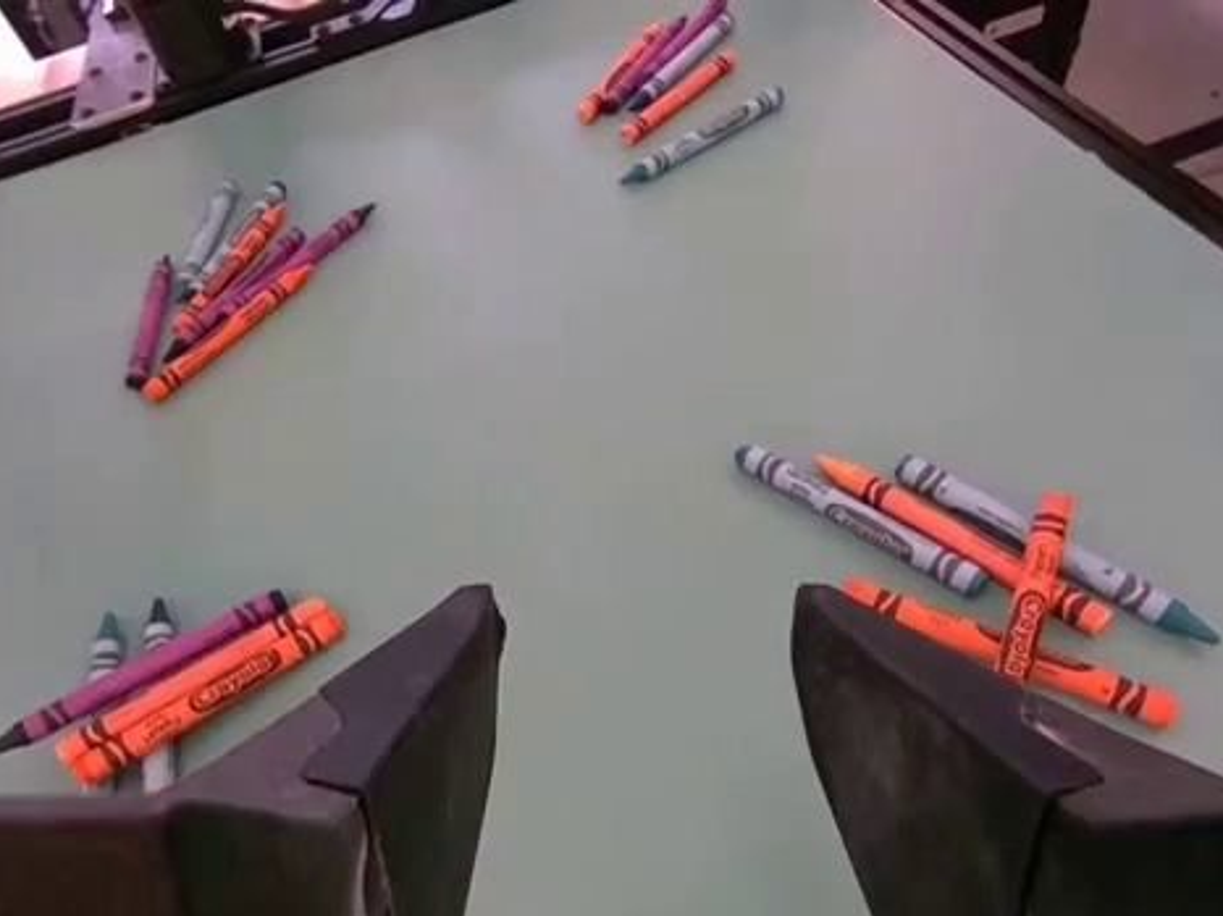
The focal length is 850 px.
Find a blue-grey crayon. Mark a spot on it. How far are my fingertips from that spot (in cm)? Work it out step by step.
Where the fingertips would meet: at (646, 626), depth ~ 11.0 cm
Blue-grey crayon: at (759, 463), depth ~ 27.8 cm
Ahead = object depth - fingertip depth = 27.8 - 11.0 = 16.8 cm
Right of the fingertips ~ 5.3 cm
Down from the fingertips ~ -2.4 cm
Distance = sqrt(ahead**2 + right**2 + down**2) = sqrt(16.8**2 + 5.3**2 + (-2.4)**2) = 17.8 cm
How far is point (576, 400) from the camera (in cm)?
32.1
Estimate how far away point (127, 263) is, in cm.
43.8
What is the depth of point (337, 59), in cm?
53.9
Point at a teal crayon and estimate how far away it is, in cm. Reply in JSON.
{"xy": [736, 119], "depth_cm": 40.7}
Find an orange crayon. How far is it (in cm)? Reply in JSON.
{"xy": [893, 499], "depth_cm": 26.0}
